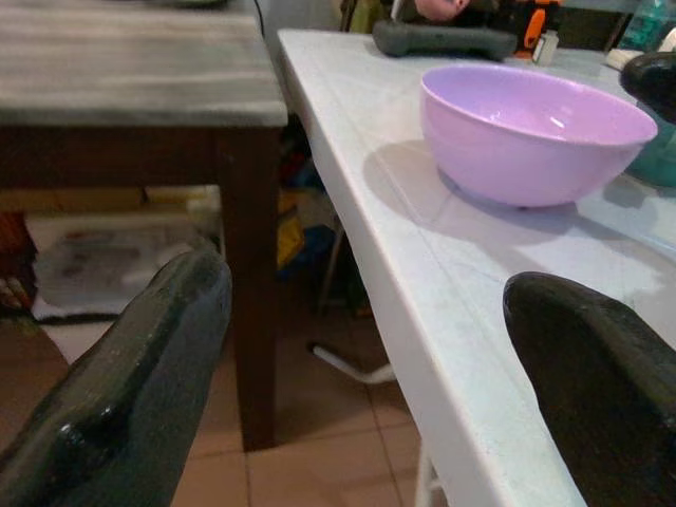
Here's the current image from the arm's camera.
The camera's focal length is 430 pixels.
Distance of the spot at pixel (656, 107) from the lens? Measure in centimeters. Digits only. 20.0
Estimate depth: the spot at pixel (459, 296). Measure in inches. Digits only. 8.5
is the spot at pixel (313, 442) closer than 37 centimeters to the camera no
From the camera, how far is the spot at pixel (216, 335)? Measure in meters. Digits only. 0.092
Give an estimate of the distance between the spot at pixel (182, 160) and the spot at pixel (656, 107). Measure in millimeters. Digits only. 355
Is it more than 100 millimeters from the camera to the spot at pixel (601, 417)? no
